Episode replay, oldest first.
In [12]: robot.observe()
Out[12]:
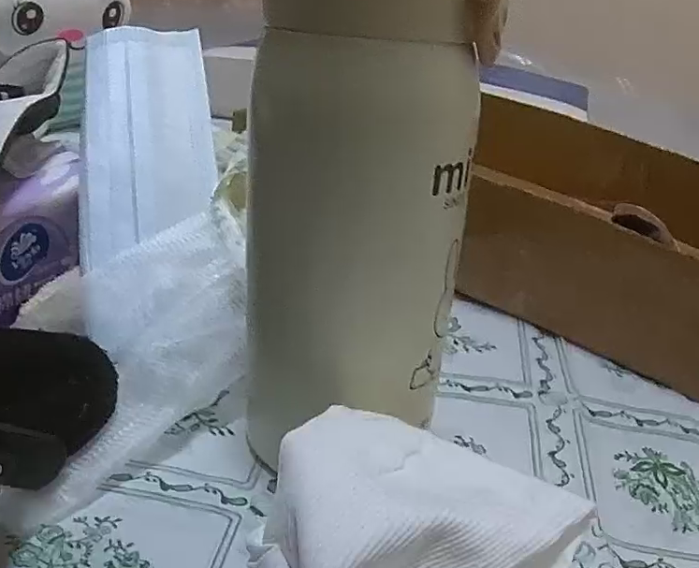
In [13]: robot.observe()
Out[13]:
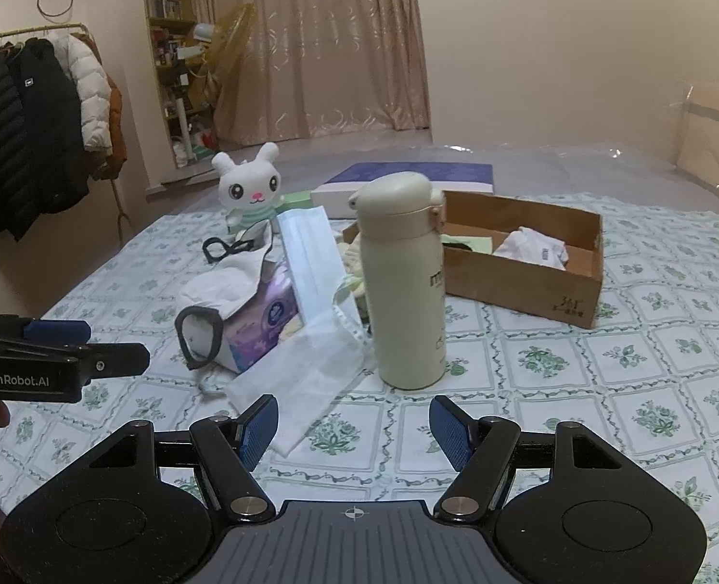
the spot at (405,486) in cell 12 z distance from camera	5.7 in.
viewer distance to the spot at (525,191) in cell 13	30.0 in.
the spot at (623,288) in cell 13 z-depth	15.4 in.
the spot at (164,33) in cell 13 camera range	62.8 in.
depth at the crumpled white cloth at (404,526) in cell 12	5.2 in.
